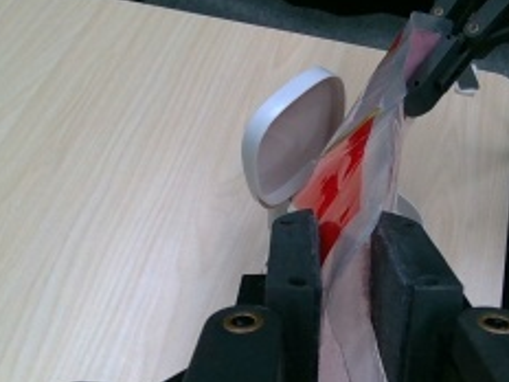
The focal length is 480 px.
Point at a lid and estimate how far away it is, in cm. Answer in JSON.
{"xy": [297, 119], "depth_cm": 26.8}
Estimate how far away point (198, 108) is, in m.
0.473
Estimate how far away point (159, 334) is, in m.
0.369
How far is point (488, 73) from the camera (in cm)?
50.1
